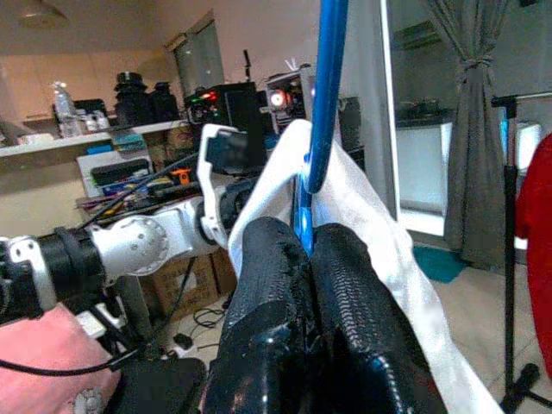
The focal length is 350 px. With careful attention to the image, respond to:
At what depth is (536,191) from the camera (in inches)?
32.34

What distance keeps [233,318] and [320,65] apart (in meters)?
0.050

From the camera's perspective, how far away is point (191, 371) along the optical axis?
0.885 m

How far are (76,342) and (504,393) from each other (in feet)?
3.657

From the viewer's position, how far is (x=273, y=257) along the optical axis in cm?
7.3

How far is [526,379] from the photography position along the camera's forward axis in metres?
0.923

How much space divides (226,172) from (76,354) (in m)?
0.707

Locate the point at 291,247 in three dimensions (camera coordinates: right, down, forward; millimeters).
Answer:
(4, 9, 77)

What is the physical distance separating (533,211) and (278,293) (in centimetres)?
99.1

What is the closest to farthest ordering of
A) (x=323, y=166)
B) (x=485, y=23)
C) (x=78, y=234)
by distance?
(x=323, y=166) < (x=78, y=234) < (x=485, y=23)

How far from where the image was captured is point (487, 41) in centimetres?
129.0

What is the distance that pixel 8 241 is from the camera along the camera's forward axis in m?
0.288

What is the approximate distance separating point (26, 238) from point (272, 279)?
0.308 meters

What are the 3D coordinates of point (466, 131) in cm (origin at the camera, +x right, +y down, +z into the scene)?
(81.1, -31.0, 145.8)

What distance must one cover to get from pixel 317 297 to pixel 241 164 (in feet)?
0.835

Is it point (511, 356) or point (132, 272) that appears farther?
point (511, 356)

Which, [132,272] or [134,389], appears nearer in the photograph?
[132,272]

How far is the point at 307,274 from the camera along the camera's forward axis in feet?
0.233

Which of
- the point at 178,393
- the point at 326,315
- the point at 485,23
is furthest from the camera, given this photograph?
the point at 485,23

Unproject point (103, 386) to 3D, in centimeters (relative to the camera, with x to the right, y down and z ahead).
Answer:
(-40.1, 42.5, 80.7)

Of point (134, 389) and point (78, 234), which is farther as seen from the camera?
point (134, 389)

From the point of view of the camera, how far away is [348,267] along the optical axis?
69mm

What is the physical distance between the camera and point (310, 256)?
8.1 cm
